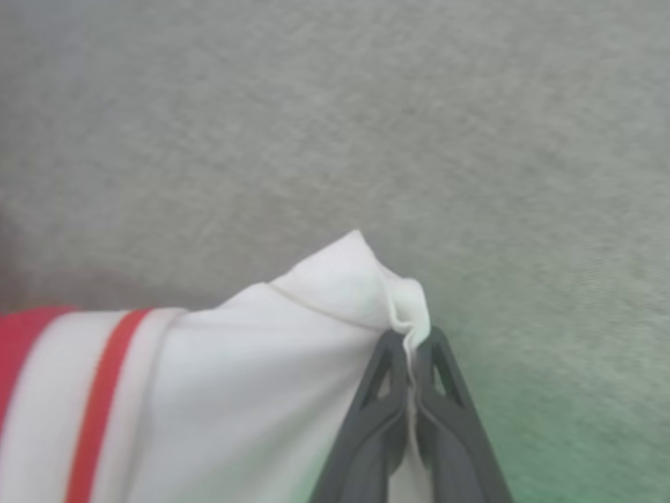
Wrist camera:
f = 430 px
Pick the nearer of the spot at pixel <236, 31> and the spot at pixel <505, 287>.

The spot at pixel <505, 287>.

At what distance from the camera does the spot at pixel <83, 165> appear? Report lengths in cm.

12.3 cm.

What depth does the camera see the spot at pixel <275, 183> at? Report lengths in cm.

12.0 cm.

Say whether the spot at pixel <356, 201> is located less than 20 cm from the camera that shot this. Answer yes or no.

Yes.

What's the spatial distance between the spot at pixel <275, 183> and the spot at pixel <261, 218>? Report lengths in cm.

1.1 cm.

